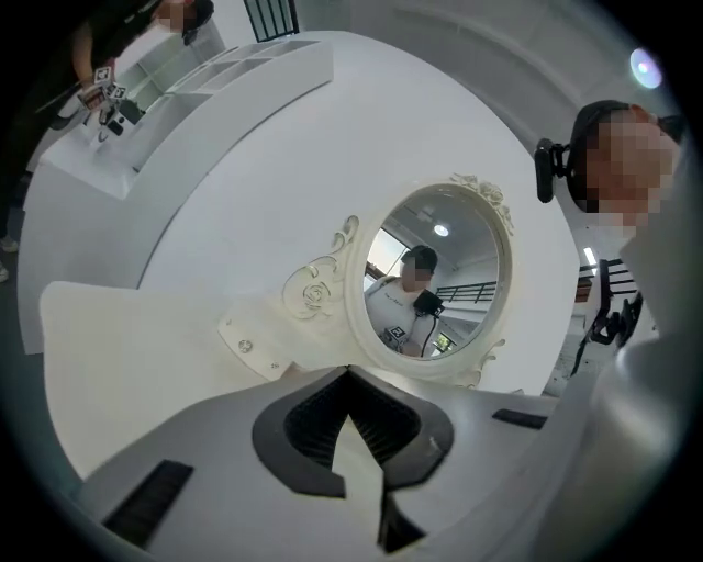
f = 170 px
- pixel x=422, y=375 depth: 38.6 centimetres
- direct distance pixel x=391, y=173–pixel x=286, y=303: 49.8 centimetres
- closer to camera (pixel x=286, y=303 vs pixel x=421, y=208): Pixel x=286, y=303
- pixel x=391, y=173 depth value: 46.5 centimetres
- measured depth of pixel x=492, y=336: 39.8 centimetres
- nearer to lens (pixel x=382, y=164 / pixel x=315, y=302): Pixel x=315, y=302
